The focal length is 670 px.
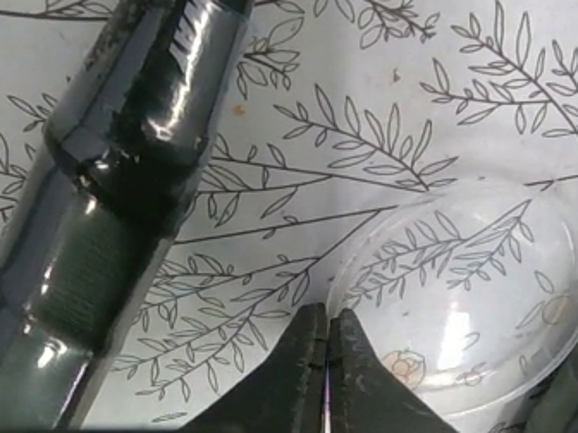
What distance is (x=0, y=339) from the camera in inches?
4.34

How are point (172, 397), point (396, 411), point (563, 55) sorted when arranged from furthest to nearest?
point (172, 397), point (563, 55), point (396, 411)

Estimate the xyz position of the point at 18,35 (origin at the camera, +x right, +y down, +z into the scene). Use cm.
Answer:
(-4.3, -2.9, 11.0)

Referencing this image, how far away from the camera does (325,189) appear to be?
0.135 metres

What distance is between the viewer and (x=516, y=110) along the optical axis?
0.134 metres

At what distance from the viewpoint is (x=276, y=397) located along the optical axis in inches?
3.63

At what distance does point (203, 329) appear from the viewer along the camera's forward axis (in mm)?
146

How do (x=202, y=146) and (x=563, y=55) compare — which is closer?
(x=202, y=146)

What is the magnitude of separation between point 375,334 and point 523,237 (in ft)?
0.134

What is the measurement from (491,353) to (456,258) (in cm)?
3.4

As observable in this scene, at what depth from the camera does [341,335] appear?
122 mm

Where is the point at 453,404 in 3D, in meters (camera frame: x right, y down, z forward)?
(0.044, 0.050, 0.174)

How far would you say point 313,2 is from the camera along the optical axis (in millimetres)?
116

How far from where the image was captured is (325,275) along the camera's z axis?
145mm

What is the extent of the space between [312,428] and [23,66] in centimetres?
7.5

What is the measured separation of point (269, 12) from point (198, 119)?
2.8 centimetres

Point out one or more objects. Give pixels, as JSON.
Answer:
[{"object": "clear round lid", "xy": [472, 299]}]
